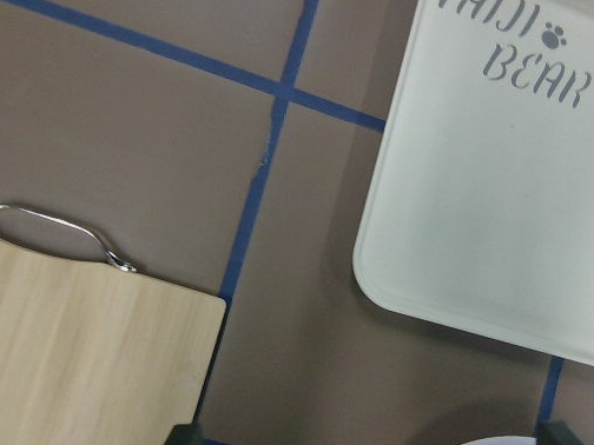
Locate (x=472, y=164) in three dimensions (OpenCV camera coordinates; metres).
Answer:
(0.129, -0.043, 0.396)

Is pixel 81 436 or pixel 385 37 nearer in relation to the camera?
pixel 81 436

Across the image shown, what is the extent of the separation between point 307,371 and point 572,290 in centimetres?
20.8

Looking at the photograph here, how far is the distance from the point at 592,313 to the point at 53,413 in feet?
1.255

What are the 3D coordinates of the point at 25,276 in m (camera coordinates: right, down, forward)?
(-0.172, 0.034, 0.353)

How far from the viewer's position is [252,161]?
0.382m

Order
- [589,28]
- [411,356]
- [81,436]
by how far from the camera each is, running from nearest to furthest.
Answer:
[81,436], [411,356], [589,28]

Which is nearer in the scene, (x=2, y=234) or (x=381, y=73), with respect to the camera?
(x=2, y=234)

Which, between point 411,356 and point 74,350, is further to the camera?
point 411,356

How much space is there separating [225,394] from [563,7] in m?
0.380

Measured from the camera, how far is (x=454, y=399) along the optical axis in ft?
1.255

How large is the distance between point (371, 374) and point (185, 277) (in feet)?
0.477

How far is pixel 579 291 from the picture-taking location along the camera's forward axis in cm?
39.9

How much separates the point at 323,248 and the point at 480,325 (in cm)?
12.5

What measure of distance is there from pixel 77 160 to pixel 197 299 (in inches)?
4.79

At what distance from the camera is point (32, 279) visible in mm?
354

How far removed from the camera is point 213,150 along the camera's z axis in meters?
0.380

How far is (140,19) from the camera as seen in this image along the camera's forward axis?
1.256 ft

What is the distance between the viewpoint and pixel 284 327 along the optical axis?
1.226 ft

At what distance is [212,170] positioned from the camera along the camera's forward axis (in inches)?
14.90

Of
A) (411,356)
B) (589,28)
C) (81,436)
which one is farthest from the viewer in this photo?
(589,28)

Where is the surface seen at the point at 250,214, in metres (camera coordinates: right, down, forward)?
(-0.032, -0.005, 0.378)

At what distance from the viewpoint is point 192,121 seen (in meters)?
0.380
